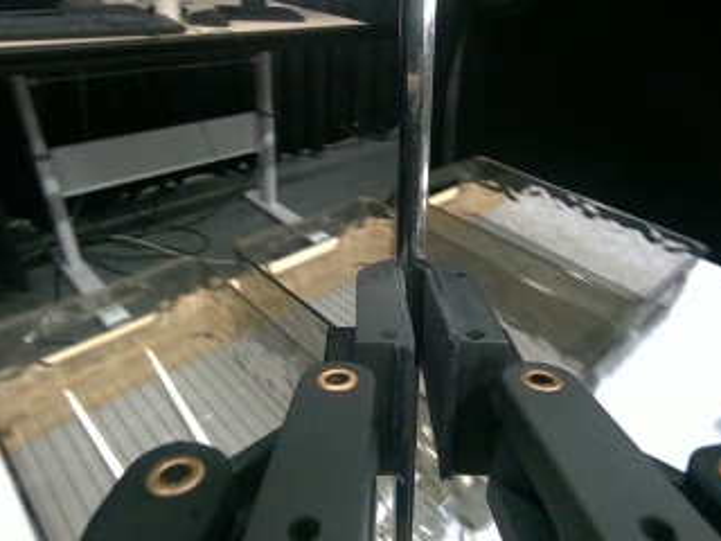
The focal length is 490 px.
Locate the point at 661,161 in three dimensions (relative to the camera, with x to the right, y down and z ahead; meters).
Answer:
(0.672, -0.244, 1.078)

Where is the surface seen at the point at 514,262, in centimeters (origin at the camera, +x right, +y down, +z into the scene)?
(12.9, -0.6, 40.7)

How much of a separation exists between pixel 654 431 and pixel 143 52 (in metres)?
1.038

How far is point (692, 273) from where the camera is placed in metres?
0.531

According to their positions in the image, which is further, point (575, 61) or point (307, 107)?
point (307, 107)

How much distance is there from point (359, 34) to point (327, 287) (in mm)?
1038

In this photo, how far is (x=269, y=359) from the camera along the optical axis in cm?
34.2

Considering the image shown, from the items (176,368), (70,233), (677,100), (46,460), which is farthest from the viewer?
(70,233)

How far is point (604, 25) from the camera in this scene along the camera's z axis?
107.8 cm

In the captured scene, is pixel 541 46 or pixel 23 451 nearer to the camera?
pixel 23 451

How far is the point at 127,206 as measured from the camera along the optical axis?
1884 mm

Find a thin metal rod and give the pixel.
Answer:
[413, 158]

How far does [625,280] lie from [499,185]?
17.9 centimetres

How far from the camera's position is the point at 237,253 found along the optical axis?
38.3cm

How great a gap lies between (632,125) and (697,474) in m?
1.247

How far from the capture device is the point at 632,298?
0.359m

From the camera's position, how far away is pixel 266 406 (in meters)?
0.351

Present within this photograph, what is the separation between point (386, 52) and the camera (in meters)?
2.475
